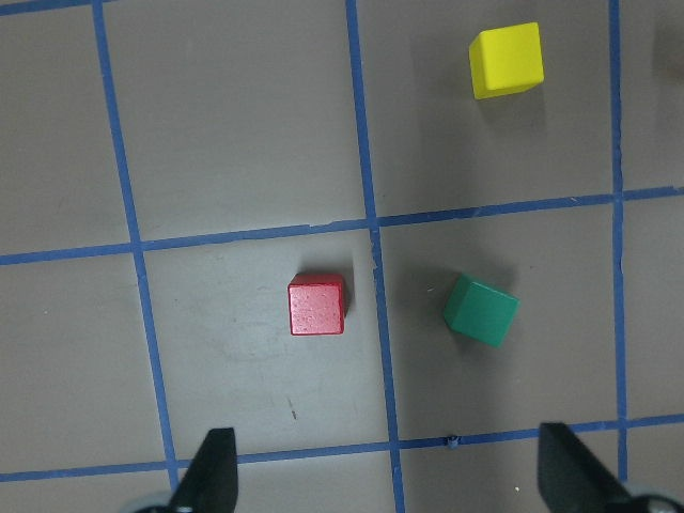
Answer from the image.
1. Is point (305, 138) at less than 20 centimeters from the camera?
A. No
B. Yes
A.
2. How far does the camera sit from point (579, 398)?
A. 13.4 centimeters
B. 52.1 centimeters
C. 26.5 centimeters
B.
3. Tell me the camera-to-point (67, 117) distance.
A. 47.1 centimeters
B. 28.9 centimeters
A.
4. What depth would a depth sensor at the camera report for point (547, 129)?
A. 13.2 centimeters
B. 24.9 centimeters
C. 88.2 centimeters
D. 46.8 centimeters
D.
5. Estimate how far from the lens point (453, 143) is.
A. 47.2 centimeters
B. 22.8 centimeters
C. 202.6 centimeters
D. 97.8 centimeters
A.
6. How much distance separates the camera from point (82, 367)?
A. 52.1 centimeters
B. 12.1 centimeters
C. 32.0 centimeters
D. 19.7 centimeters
A.
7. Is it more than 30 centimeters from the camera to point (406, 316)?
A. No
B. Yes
B.
